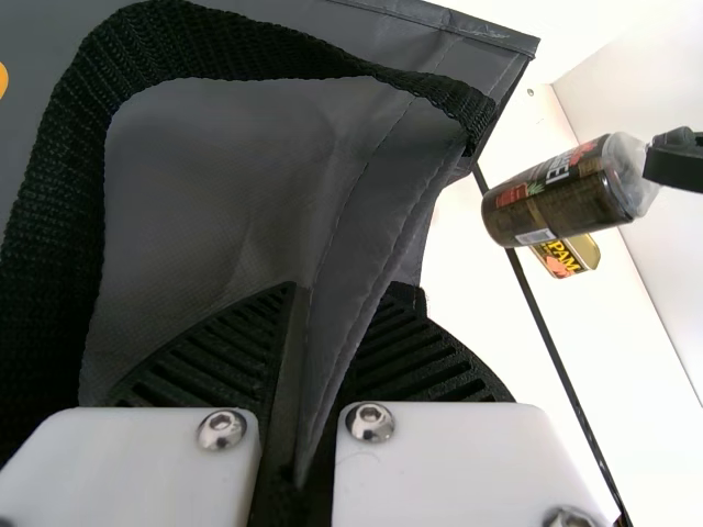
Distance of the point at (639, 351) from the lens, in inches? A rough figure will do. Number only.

24

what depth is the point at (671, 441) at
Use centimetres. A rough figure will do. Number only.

59

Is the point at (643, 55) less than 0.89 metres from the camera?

yes

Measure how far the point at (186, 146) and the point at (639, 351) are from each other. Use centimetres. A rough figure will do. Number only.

68

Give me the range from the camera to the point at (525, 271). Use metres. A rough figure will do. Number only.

0.53

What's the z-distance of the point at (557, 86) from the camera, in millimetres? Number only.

732

